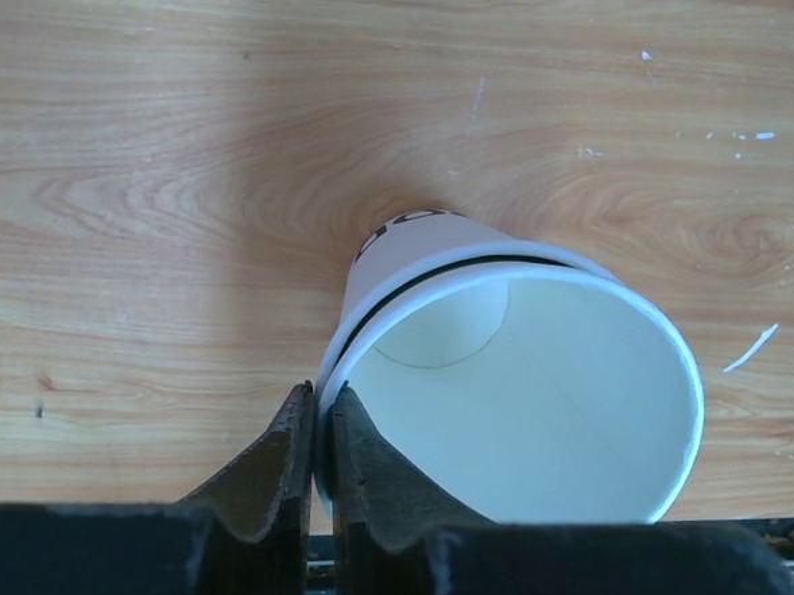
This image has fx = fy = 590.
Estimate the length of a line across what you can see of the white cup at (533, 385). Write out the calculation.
Actual size ≈ 8.7 cm
Opposite edges: (340, 322), (698, 440)
Size in the image = √((698 − 340)² + (440 − 322)²) = 377 px
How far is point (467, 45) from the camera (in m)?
0.22
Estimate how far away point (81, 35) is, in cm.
19.9
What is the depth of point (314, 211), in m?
0.23
